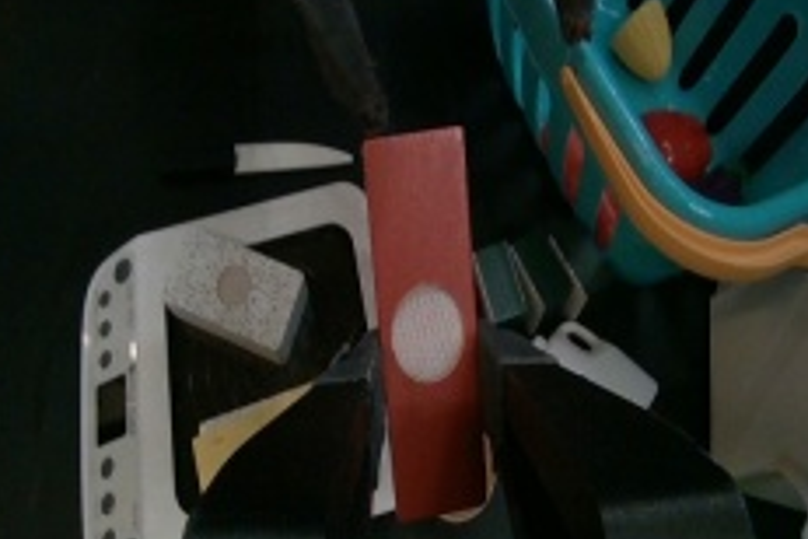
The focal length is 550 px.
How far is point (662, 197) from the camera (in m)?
0.23
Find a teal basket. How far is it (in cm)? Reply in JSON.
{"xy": [708, 54], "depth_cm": 36.9}
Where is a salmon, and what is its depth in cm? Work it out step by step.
Position in the image: (421, 316)
Edges: (380, 327), (475, 320)
Size in pixels = sqrt((475 - 380)^2 + (327 - 320)^2) = 95 px
Physical size ≈ 2.3 cm
Distance = focal length * physical size / size in pixels = 550 * 2.3 / 95 = 13.3 cm
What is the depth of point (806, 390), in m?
0.25
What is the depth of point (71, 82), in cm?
41.3
